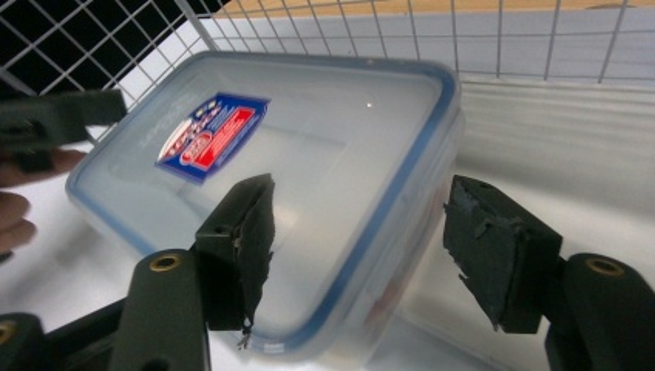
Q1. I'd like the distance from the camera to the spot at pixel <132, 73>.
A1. About 19.2 inches.

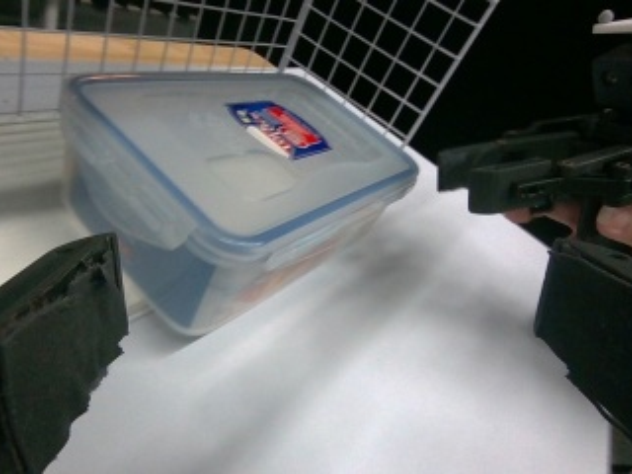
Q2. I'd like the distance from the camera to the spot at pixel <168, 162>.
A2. About 6.8 inches.

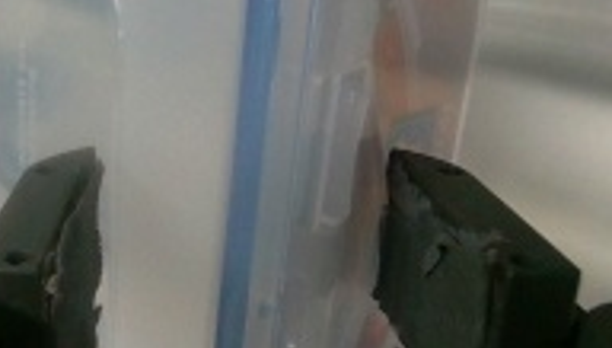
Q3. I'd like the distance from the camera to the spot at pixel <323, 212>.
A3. About 3.4 inches.

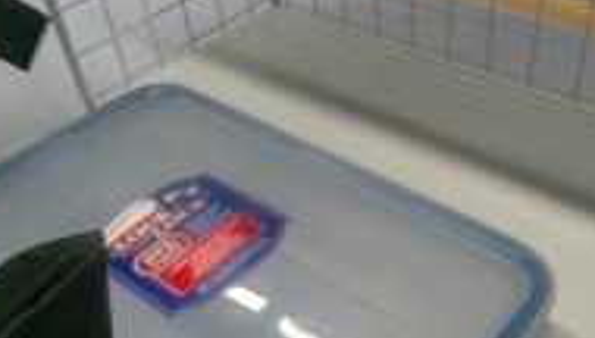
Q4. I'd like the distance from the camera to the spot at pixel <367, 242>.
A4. About 8.1 inches.

